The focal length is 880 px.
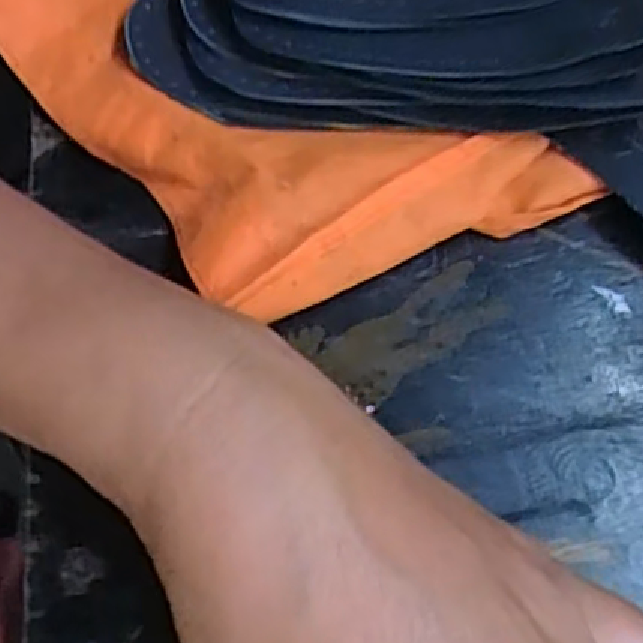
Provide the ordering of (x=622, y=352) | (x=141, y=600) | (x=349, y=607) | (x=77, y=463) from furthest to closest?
(x=622, y=352)
(x=141, y=600)
(x=77, y=463)
(x=349, y=607)

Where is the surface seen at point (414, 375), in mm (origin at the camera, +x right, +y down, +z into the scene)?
(30, 17, 287)

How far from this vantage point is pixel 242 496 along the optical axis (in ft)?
0.57

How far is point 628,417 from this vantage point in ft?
0.92

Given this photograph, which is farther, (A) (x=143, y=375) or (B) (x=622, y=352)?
(B) (x=622, y=352)

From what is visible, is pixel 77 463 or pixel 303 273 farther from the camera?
pixel 303 273

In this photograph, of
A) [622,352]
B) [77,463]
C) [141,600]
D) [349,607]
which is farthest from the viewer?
[622,352]

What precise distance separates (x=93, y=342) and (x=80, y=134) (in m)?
0.15

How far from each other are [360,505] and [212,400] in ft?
0.12

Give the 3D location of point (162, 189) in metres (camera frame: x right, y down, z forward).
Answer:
(-0.056, -0.047, 0.308)

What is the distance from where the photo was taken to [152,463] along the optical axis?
0.18m

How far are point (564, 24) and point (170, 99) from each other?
0.14m

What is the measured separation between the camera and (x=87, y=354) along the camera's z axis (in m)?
0.19

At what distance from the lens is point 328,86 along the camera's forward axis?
0.983ft

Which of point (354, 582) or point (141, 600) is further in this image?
point (141, 600)

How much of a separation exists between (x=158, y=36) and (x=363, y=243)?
11.0cm

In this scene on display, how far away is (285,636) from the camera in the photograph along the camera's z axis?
0.573 feet

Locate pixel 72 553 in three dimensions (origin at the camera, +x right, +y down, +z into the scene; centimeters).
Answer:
(-7.3, 6.8, 26.5)

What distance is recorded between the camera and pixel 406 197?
28.9cm

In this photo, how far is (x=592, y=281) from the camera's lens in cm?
30.1

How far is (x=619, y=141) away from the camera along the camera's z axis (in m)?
0.30

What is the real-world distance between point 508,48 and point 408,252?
7.8 centimetres

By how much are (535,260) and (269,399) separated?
0.496ft
